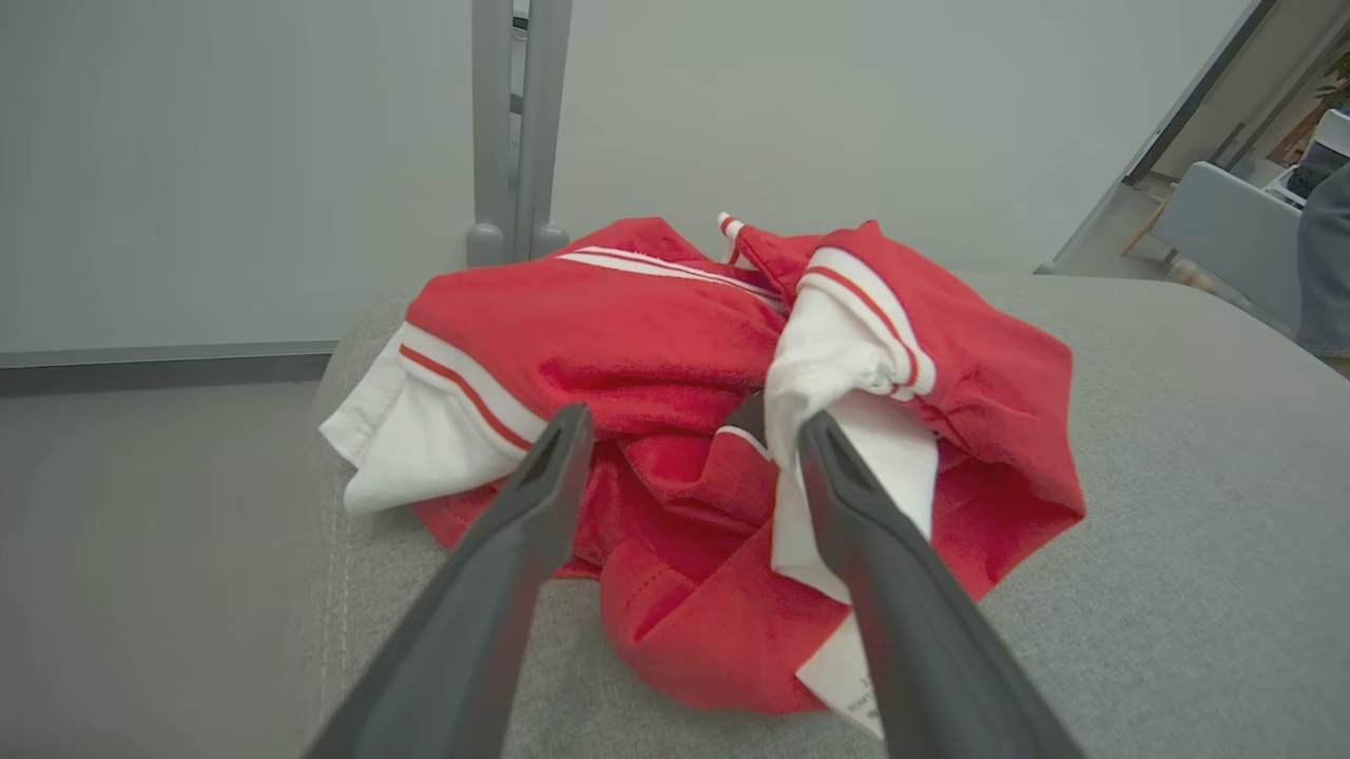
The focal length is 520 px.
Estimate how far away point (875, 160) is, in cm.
67.5
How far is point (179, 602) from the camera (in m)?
0.433
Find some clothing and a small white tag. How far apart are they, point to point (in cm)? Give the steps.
Clothing: at (630, 328), depth: about 16.2 cm
Small white tag: at (831, 673), depth: about 13.1 cm
Difference in the image plane: about 10.6 cm
Depth difference = 16.2 - 13.1 = 3.1 cm
Total distance = sqrt(difference in the image plane^2 + depth difference^2) = sqrt(10.6^2 + 3.1^2) = 11.0 cm
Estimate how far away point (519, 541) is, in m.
0.076
